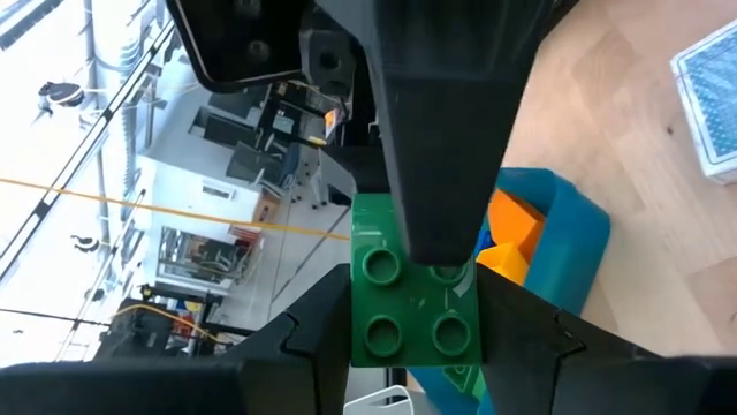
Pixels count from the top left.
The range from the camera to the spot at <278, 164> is 4471 mm.
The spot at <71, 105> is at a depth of 4016 mm.
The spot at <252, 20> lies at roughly 136 mm from the camera.
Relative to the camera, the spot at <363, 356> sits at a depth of 87 mm.
